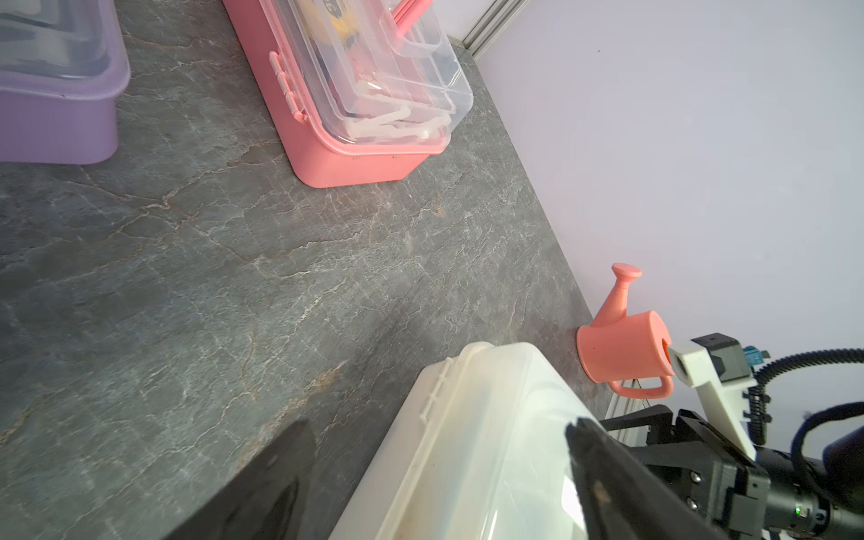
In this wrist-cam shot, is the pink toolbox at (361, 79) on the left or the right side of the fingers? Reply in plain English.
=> In this image, the pink toolbox at (361, 79) sits on the gripper's left.
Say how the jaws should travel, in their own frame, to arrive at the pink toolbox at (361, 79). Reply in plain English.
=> The hand-frame displacement from the fingertips to the pink toolbox at (361, 79) is 5.2 centimeters left, 10.1 centimeters up and 18.2 centimeters forward.
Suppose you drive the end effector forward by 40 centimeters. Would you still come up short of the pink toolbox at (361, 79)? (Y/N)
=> N
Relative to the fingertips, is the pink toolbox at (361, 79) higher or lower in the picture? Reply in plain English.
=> In the picture, the pink toolbox at (361, 79) appears higher than the fingertips.
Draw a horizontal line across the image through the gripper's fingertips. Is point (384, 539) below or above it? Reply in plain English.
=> In the image, point (384, 539) is below the gripper's fingertips.
